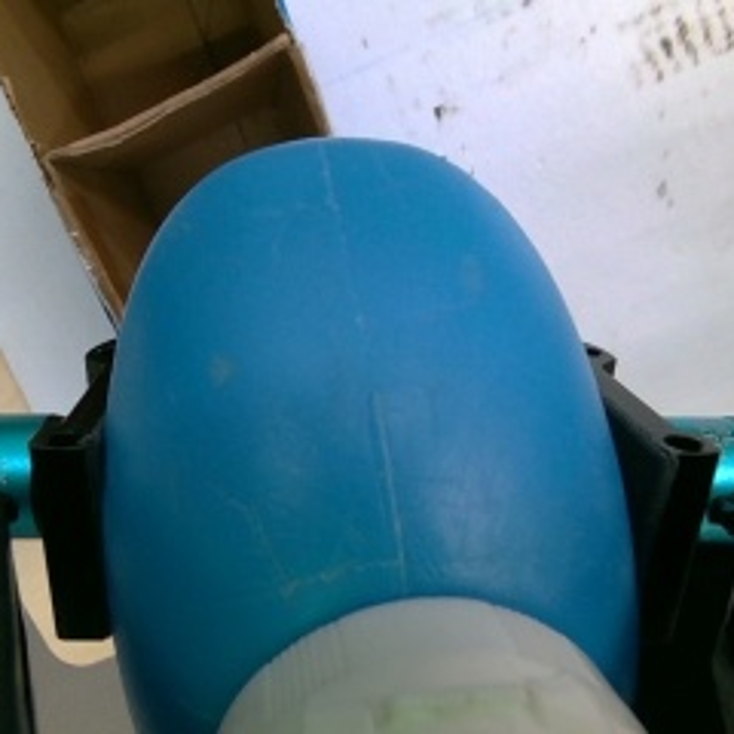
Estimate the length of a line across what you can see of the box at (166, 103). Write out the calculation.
Real size ≈ 9.7 cm
Edges: (41, 162), (296, 43)
Size in pixels = √((296 − 41)² + (162 − 43)²) = 281 px
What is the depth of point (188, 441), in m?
0.073
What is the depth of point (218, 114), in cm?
31.5
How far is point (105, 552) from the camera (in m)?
0.080
